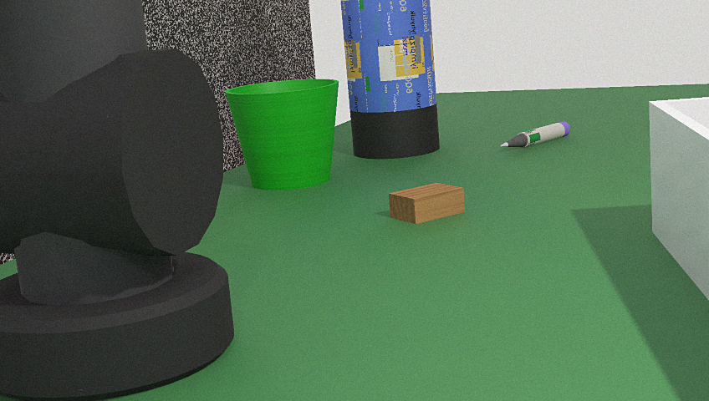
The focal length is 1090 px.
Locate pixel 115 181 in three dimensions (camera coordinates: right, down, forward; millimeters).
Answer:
(-92, -7, 420)

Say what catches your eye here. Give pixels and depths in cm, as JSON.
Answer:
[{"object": "block", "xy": [426, 203], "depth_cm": 69.3}, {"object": "cup", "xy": [286, 131], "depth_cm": 81.5}, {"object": "marker", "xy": [538, 135], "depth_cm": 92.8}]

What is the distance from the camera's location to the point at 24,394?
1.445 feet

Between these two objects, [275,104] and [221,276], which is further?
[275,104]

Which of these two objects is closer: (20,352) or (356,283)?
(20,352)

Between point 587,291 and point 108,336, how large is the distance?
0.23 meters

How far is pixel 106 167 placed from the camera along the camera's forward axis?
0.42 meters

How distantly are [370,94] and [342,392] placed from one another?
519 mm

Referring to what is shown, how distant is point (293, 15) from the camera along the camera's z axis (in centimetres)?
136.1

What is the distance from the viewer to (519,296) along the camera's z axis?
1.729 ft

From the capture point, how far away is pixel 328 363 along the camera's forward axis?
1.508 ft

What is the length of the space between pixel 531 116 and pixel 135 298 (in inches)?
27.82

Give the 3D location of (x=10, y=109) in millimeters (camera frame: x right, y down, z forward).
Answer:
(-138, -36, 438)

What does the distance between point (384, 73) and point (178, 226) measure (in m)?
0.48

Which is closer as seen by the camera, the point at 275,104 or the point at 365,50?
the point at 275,104

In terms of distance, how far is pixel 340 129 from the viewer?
111.4 centimetres

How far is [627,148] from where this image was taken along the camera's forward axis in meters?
0.88

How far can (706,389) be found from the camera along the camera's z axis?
0.40 m
